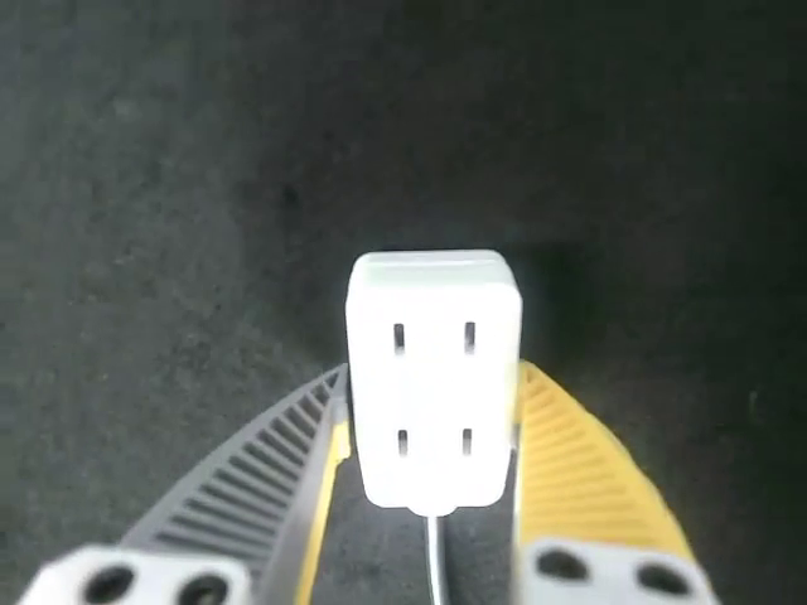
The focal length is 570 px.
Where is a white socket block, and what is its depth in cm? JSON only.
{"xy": [433, 315], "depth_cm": 9.7}
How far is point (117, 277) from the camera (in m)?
0.122
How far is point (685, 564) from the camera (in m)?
0.073
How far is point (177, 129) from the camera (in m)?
0.110
